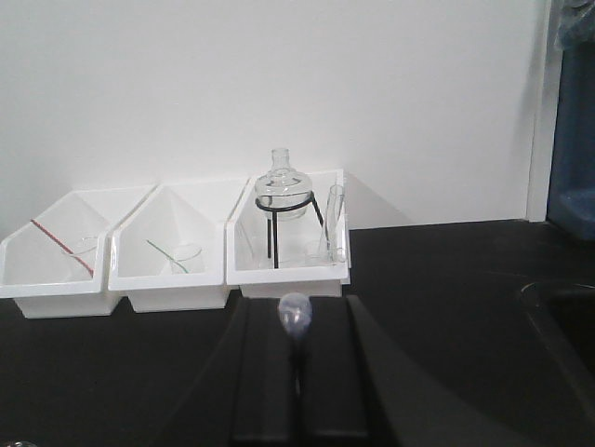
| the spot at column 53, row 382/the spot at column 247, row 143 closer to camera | spot at column 53, row 382 |
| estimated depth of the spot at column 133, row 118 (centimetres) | 73 |
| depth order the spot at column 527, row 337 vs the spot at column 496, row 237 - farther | spot at column 496, row 237 |
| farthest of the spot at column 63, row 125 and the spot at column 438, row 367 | spot at column 63, row 125 |
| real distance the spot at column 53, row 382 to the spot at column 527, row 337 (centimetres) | 53 |
